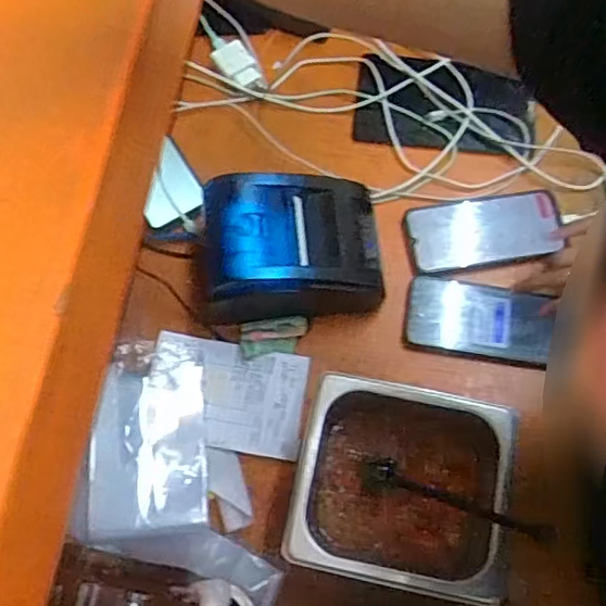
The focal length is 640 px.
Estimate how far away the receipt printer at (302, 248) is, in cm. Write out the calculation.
Opposite edges: (196, 248), (379, 248)
Actual size across the view: about 18.4 cm
Apparent size = 379 - 196 = 183 px
Depth = focal length * actual size / apparent size = 640 * 18.4 / 183 = 64.3 cm
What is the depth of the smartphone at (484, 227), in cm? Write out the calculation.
Opposite edges: (408, 244), (561, 220)
Actual size across the view: about 17.2 cm
Apparent size = sqrt((561 - 408)^2 + (244 - 220)^2) = 155 px
Depth = focal length * actual size / apparent size = 640 * 17.2 / 155 = 71.0 cm
